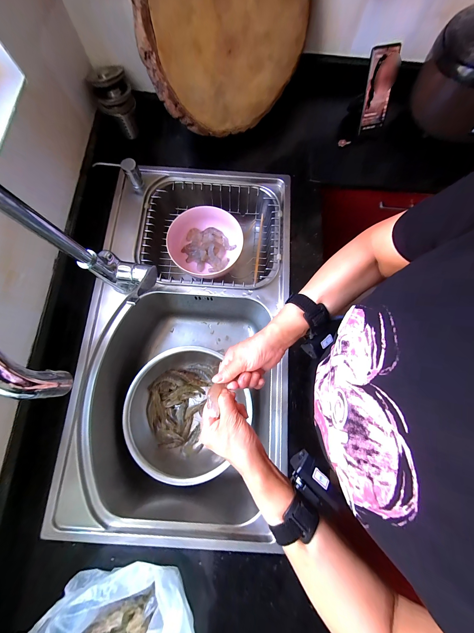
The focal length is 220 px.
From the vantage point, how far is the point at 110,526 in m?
0.410

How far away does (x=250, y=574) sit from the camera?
40.4cm

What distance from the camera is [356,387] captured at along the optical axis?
212 mm

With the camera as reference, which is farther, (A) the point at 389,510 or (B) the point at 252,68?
(B) the point at 252,68

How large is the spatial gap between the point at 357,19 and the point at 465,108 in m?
0.395

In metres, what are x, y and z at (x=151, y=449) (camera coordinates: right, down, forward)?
(-0.224, 0.347, 0.579)

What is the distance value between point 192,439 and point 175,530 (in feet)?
0.670

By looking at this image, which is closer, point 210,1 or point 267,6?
point 210,1

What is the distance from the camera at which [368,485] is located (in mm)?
180

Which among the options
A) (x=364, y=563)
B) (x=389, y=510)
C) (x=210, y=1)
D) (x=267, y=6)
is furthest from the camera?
(x=267, y=6)

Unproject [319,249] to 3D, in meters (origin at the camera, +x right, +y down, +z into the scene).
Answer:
(0.203, -0.165, 0.544)

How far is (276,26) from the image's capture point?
0.473 m

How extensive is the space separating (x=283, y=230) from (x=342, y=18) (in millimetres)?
644

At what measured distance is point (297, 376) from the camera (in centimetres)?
47.0

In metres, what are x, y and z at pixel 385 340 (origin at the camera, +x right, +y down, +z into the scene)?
(0.128, 0.021, 0.191)

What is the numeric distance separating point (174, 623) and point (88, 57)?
1119mm

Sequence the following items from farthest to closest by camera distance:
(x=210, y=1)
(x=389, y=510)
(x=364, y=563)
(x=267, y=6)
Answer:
1. (x=267, y=6)
2. (x=210, y=1)
3. (x=364, y=563)
4. (x=389, y=510)

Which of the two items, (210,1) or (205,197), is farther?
(205,197)

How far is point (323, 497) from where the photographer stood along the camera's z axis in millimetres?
289

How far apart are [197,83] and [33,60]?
12.14 inches

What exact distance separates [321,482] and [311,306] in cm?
23.8

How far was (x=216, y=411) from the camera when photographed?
1.061 ft

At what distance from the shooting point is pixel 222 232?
1.998 feet
